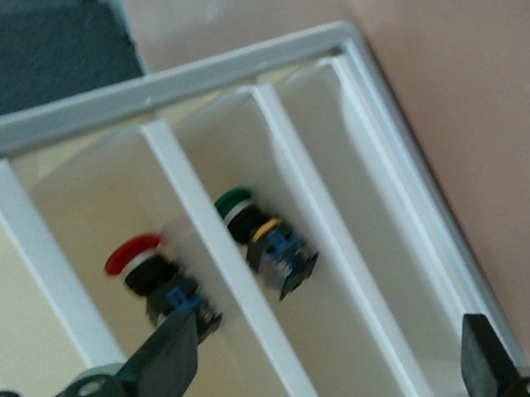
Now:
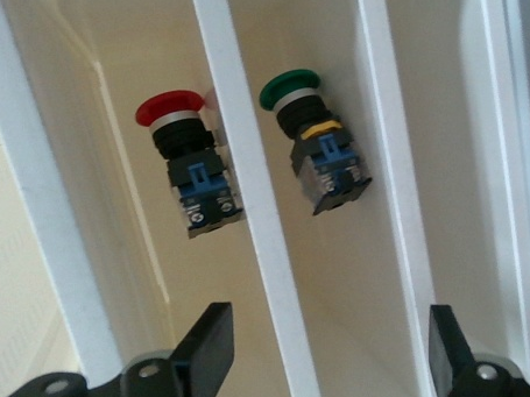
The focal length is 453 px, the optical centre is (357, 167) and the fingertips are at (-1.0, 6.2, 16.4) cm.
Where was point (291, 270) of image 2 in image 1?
[286, 337]
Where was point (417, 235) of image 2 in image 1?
[368, 281]
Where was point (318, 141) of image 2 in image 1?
[268, 238]
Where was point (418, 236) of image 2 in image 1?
[369, 282]
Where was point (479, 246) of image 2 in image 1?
[416, 277]
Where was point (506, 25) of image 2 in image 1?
[375, 111]
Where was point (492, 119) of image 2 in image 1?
[388, 177]
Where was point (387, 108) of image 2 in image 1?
[316, 193]
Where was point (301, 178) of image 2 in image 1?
[261, 273]
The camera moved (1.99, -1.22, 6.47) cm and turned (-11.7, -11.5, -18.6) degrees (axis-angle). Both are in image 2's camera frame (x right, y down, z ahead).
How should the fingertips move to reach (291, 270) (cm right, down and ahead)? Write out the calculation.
Match in image 1: (286, 337)
Lens distortion: small
With the camera's turn undone = (286, 337) rotated by (11.7, 11.5, 18.6) degrees = (345, 222)
Disparity in x = 345 - 291 = 54 px
Pixels from centre = 345 - 357 = -12 px
Depth = (focal length · move right - pixels from centre · move ahead) / disparity = (453 · 1.99 - (-12) · 6.47) / 54 = (901.47 - (-77.64)) / 54 = 979.11 / 54 = 18.1 cm
Right of the camera = (x - centre x) · depth / focal length = (291 - 357) · 18.1 / 453 = -2.6 cm
Down from the camera = (y - centre y) · depth / focal length = (270 - 167) · 18.1 / 453 = 4.1 cm
Offset = (right, down, depth) - fingertips = (-2.6, 4.1, 18.1) - (-1.0, 6.2, 16.4) = (-1.6, -2.1, 1.7) cm
Between the fingers? no
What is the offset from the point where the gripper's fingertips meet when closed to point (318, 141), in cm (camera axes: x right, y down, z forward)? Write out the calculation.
Match in image 1: (268, 238)
Lens distortion: small
With the camera's turn undone = (268, 238) rotated by (11.7, 11.5, 18.6) degrees = (356, 129)
Disparity in x = 356 - 318 = 38 px
Pixels from centre = 356 - 357 = -1 px
Depth = (focal length · move right - pixels from centre · move ahead) / disparity = (453 · 1.99 - (-1) · 6.47) / 38 = (901.47 - (-6.47)) / 38 = 907.94 / 38 = 23.9 cm
Right of the camera = (x - centre x) · depth / focal length = (318 - 357) · 23.9 / 453 = -2.1 cm
Down from the camera = (y - centre y) · depth / focal length = (141 - 167) · 23.9 / 453 = -1.4 cm
Offset = (right, down, depth) - fingertips = (-2.1, -1.4, 23.9) - (-1.0, 6.2, 16.4) = (-1.1, -7.6, 7.5) cm
Between the fingers? no
